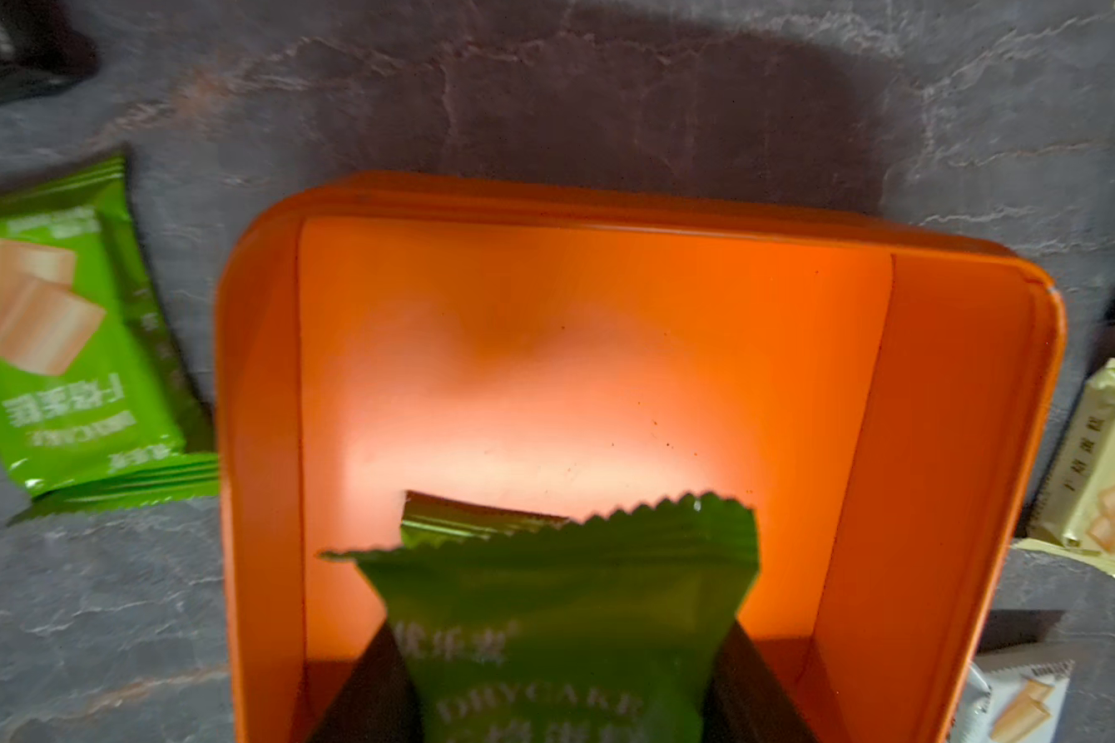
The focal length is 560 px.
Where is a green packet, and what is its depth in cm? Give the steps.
Position in the image: (28, 263)
Edges: (6, 194), (108, 508)
Size in the image = √((108 − 6)² + (508 − 194)²) = 330 px
Physical size ≈ 7.9 cm
Depth = focal length × physical size / size in the image = 560 × 7.9 / 330 = 13.4 cm
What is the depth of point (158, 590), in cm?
17.4
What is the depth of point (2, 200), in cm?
13.8
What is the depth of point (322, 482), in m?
0.171
